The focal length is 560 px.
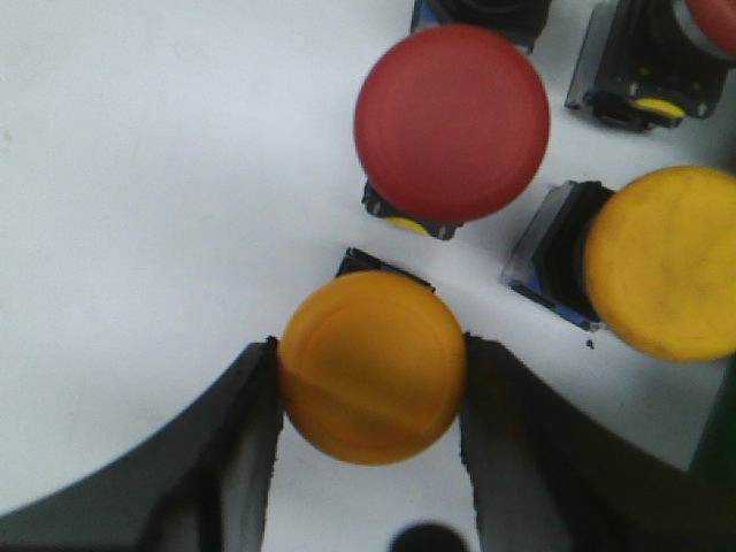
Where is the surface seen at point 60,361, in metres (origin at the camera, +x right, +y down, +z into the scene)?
(-0.103, 0.037, 0.190)

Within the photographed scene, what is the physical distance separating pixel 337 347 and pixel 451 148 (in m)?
0.045

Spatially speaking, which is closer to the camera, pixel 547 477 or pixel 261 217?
pixel 547 477

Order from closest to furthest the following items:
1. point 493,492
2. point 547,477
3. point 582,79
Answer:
1. point 547,477
2. point 493,492
3. point 582,79

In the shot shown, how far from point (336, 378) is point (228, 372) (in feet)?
0.068

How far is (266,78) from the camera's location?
0.187m

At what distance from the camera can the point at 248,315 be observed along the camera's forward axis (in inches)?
7.41

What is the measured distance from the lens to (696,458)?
0.129m

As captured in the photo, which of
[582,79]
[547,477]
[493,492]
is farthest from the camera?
[582,79]

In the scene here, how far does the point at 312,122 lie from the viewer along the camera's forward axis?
187 millimetres

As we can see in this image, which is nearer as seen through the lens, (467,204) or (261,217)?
(467,204)

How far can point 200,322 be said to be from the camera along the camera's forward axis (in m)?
0.189

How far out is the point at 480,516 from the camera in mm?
109

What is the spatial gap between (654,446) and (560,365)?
40 millimetres

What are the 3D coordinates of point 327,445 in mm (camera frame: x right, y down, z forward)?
(-8, 39, 113)

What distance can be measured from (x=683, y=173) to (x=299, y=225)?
0.115 metres

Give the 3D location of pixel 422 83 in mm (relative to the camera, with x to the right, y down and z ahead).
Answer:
(10, -32, 110)

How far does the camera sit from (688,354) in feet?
0.359

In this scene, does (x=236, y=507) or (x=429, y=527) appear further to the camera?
(x=429, y=527)

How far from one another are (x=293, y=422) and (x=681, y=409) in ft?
0.449

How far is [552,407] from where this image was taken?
0.090 meters

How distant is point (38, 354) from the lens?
19.0 cm

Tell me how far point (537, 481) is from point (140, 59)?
0.574 feet
